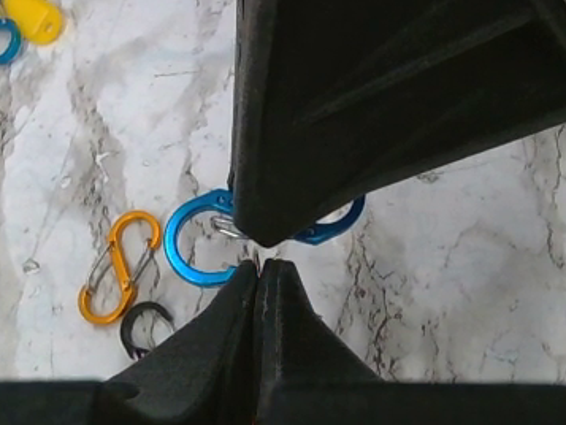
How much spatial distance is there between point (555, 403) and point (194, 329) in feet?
0.239

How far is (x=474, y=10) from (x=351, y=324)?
6.52 inches

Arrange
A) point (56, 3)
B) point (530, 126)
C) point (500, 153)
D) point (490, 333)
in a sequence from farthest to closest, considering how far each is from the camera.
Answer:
point (56, 3) → point (500, 153) → point (490, 333) → point (530, 126)

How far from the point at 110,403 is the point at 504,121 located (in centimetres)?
9.4

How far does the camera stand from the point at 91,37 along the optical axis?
1.040 ft

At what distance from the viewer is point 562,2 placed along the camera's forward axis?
0.297ft

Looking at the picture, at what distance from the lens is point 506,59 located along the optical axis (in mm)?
107

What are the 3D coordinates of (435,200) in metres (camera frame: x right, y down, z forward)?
(0.063, -0.005, 0.256)

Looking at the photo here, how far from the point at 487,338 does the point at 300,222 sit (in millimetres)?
128

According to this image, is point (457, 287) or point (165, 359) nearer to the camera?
point (165, 359)

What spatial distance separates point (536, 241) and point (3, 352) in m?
0.225

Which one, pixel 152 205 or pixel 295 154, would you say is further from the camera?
pixel 152 205

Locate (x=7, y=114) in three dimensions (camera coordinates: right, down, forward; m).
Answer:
(-0.137, -0.048, 0.308)

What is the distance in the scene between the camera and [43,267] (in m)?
0.276

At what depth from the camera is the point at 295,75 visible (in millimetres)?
111

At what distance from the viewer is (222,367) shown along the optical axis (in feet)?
0.276

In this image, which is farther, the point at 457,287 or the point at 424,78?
the point at 457,287

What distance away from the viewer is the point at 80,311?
266 mm

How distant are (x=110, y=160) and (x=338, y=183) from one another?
0.184 meters

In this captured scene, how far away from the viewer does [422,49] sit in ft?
0.341

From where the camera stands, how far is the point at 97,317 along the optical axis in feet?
0.842

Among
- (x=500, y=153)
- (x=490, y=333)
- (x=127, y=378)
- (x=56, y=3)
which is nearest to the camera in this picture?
(x=127, y=378)

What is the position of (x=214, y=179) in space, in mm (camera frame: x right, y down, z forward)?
(-30, -14, 276)
